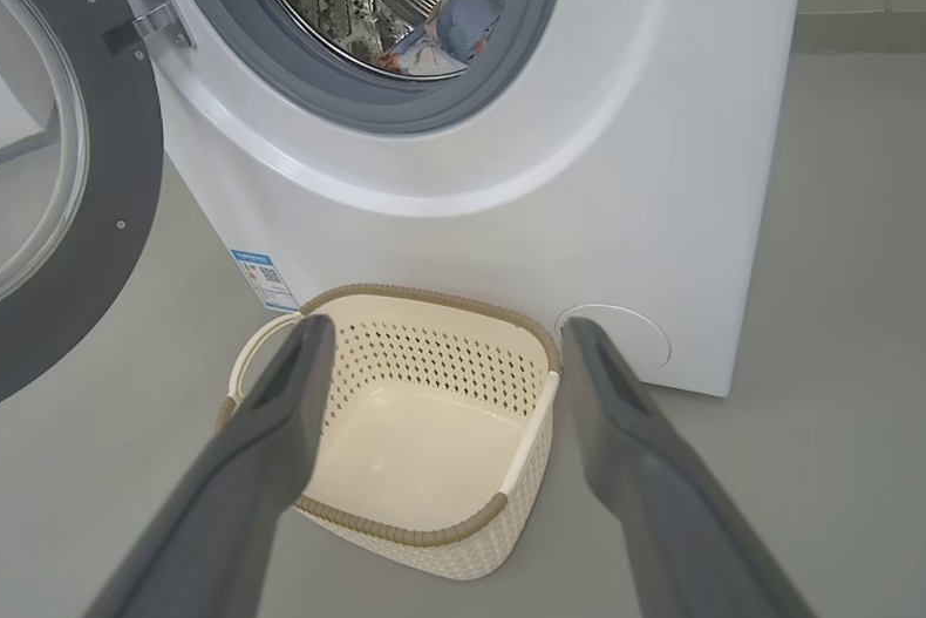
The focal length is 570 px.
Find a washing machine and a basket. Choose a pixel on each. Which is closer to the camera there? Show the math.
Washing machine: pixel (24, 7), depth ≈ 40.4 cm
Basket: pixel (435, 443), depth ≈ 57.2 cm
Compare the depths: 40.4 < 57.2
Closer to the camera: washing machine
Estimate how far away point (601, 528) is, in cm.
45.9
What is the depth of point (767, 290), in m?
0.585
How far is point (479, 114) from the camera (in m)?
0.436
